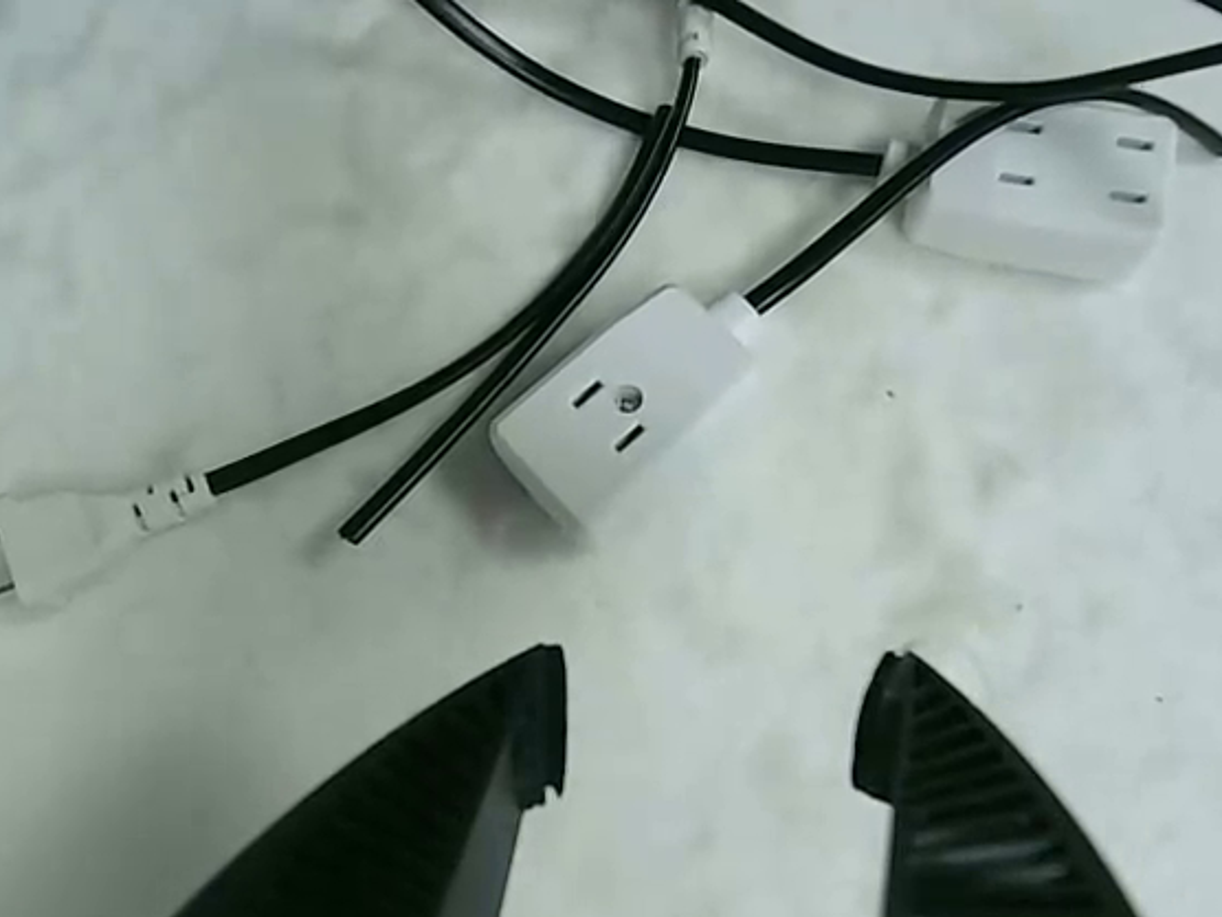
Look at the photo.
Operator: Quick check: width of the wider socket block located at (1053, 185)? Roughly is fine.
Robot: About 4 centimeters.
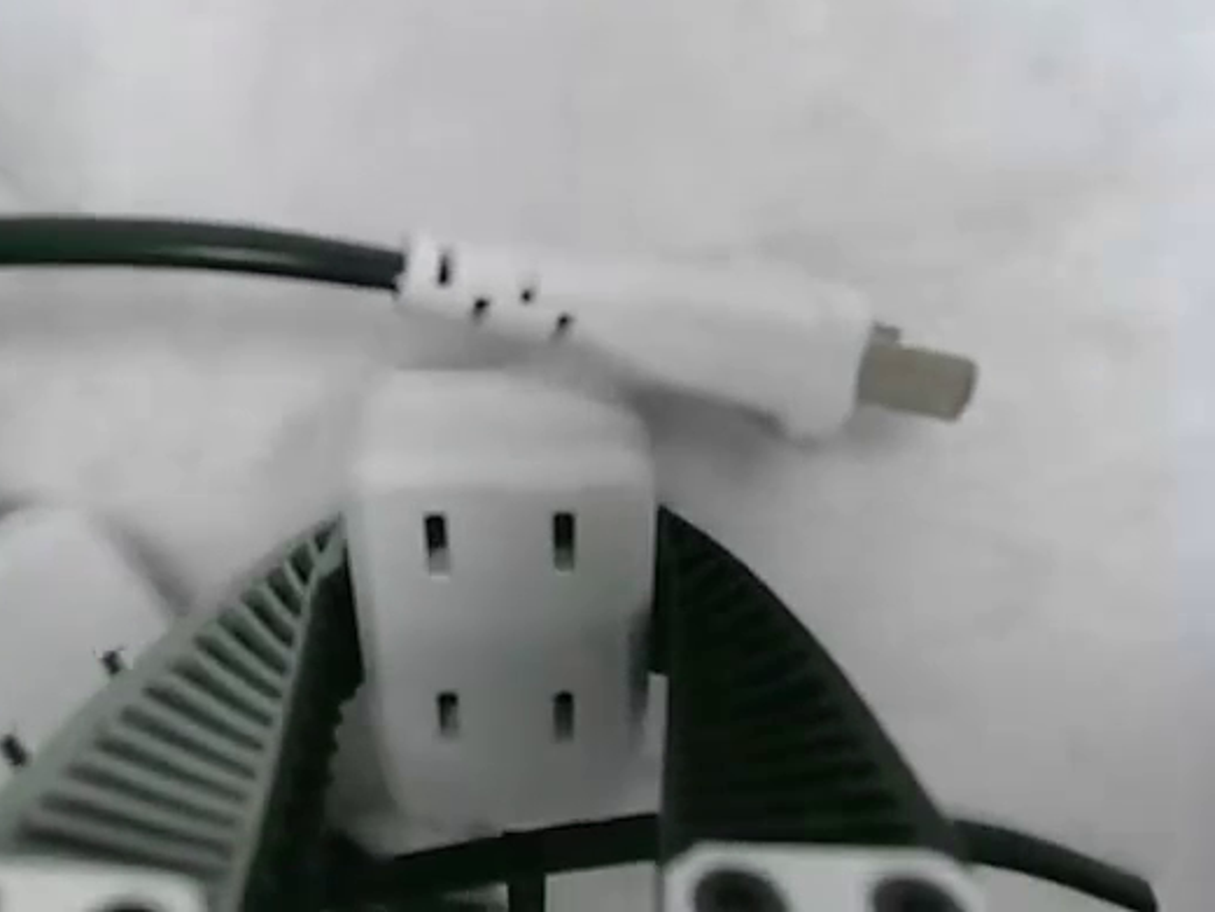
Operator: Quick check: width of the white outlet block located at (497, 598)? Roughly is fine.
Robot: About 3 centimeters.
